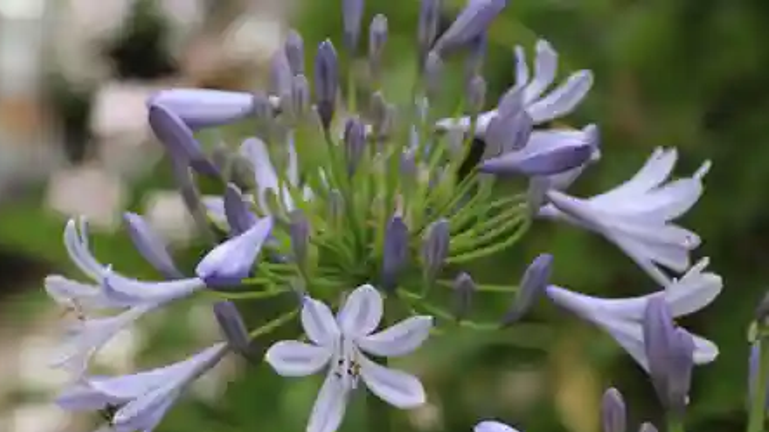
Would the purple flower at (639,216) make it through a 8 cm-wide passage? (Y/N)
Y
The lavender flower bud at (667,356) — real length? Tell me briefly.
Approximately 3.3 cm.
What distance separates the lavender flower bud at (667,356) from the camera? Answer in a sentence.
The lavender flower bud at (667,356) sits about 63.5 cm away.
